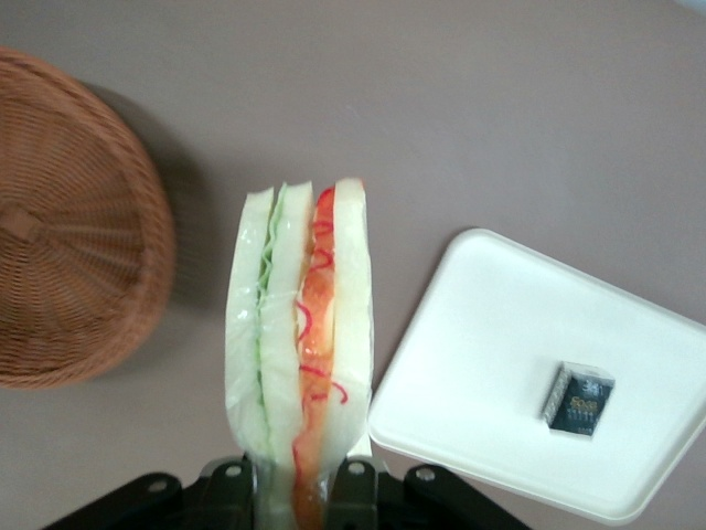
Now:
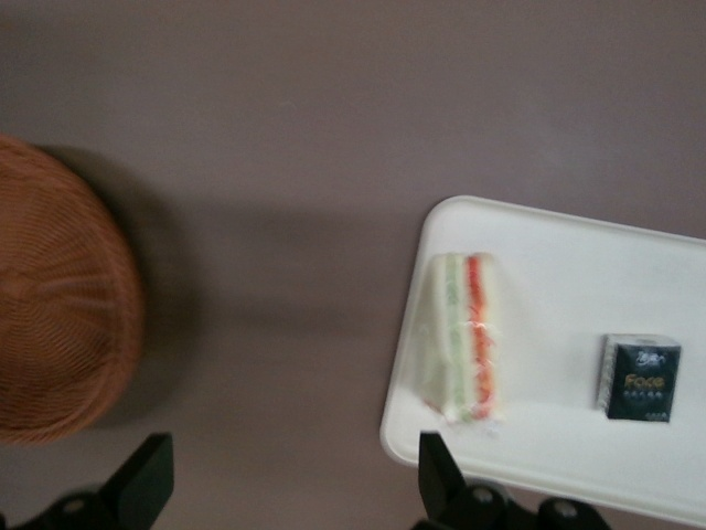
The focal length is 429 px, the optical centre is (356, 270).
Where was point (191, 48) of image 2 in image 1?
[268, 27]
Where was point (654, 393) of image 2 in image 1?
[588, 413]
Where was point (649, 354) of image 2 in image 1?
[592, 384]
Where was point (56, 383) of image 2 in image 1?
[47, 331]
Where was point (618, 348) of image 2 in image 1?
[571, 375]
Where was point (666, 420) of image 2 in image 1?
[590, 434]
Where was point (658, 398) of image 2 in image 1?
[589, 417]
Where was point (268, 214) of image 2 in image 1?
hidden
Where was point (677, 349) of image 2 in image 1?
[612, 382]
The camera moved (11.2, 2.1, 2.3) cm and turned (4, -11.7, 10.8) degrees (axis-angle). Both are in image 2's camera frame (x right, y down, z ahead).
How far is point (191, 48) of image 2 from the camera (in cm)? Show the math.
Same point in image 1: (268, 27)
Lens distortion: small
Without the rotation = (268, 27) rotated by (-4, 11.7, -10.8) degrees = (320, 83)
Disparity in x = 320 − 191 = 129 px
Pixels from centre = 320 − 356 = -36 px
Depth = (focal length × move right − pixels from centre × move ahead) ÷ disparity = (429 × 11.2 − (-36) × 2.3) ÷ 129 = (4804.8 − (-82.8)) ÷ 129 = 4887.6 ÷ 129 = 37.9 cm
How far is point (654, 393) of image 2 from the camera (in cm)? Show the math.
Same point in image 1: (588, 413)
Lens distortion: small
Without the rotation = (588, 413) rotated by (-4, 11.7, -10.8) degrees = (757, 409)
Disparity in x = 757 − 654 = 103 px
Pixels from centre = 757 − 356 = 401 px
Depth = (focal length × move right − pixels from centre × move ahead) ÷ disparity = (429 × 11.2 − 401 × 2.3) ÷ 103 = (4804.8 − 922.3) ÷ 103 = 3882.5 ÷ 103 = 37.7 cm
